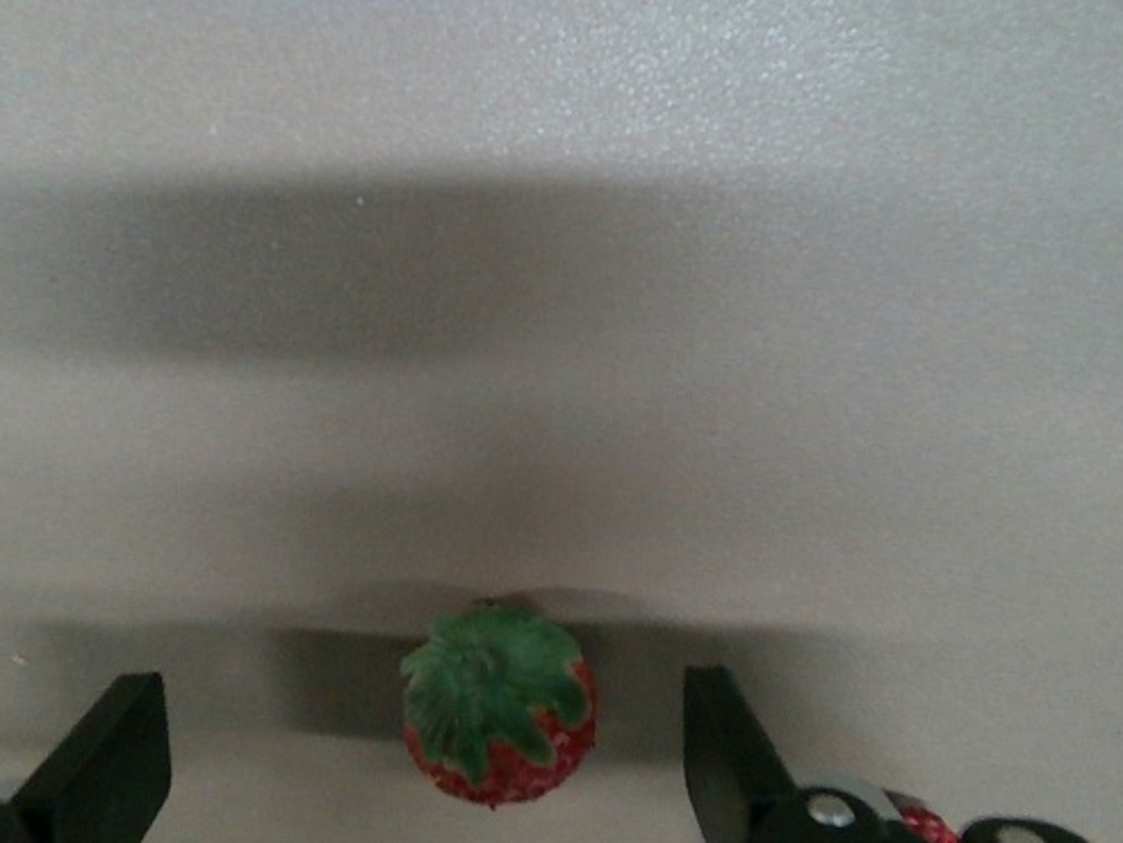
i need the depth for the bumpy red strawberry at x=497, y=693
Give it in cm.
14.5
Is the bumpy red strawberry at x=497, y=693 small enough across to fit a 2.2 cm opening?
No
